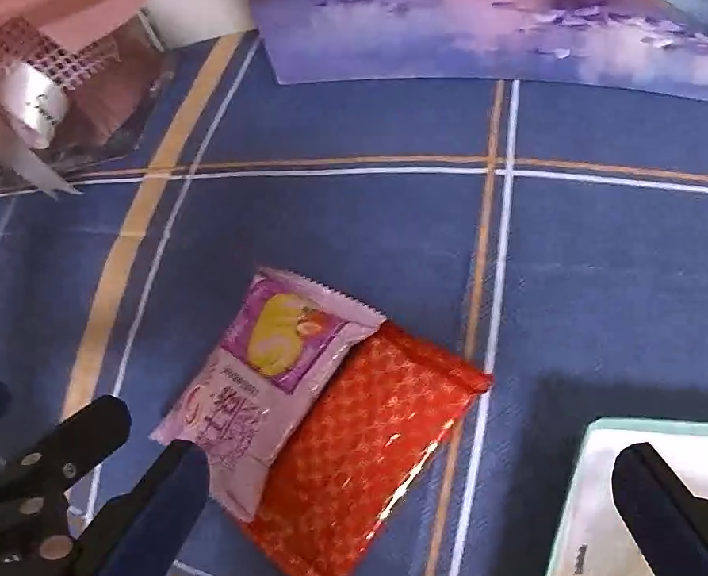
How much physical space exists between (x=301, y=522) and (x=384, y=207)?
0.158 m

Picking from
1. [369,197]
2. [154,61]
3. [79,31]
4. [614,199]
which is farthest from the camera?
[154,61]

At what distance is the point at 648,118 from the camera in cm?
22.5

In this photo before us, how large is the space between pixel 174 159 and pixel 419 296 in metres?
0.207

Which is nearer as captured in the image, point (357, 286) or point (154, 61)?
point (357, 286)

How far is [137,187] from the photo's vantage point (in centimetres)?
32.0

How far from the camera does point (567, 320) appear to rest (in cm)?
19.8

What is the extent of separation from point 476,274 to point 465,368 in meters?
0.048

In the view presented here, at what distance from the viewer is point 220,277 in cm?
26.3

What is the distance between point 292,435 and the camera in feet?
0.672

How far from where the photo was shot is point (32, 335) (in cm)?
29.7

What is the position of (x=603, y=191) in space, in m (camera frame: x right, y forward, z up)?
(0.123, 0.216, 0.049)

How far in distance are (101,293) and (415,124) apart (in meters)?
0.222

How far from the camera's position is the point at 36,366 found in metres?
0.284

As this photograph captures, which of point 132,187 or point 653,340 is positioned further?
point 132,187

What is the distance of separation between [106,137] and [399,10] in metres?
0.240

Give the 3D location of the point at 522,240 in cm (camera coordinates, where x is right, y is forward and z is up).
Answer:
(7.9, 21.9, 2.3)

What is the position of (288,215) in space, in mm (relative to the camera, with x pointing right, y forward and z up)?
(-37, 266, 40)

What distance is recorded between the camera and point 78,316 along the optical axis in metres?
0.287

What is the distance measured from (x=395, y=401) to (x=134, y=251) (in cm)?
20.0

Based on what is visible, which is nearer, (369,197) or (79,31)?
(79,31)

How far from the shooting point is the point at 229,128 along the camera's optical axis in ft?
1.027

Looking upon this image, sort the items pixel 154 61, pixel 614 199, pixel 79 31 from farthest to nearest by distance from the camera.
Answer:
pixel 154 61, pixel 614 199, pixel 79 31
